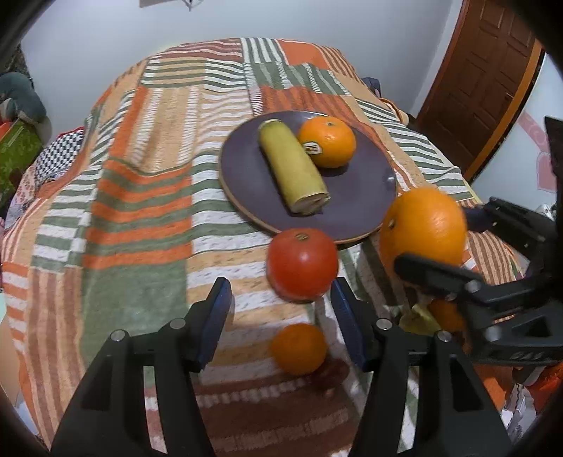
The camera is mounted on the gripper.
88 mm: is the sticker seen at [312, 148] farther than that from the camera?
Yes.
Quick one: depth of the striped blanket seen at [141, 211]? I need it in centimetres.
18.0 cm from the camera.
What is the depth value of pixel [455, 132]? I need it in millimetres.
Depth: 1327 mm.
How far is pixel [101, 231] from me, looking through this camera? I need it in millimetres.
It's 149 mm away.
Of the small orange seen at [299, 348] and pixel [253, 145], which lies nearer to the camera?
It looks like the small orange seen at [299, 348] is nearer.
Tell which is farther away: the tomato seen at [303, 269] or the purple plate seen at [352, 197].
The purple plate is more distant.
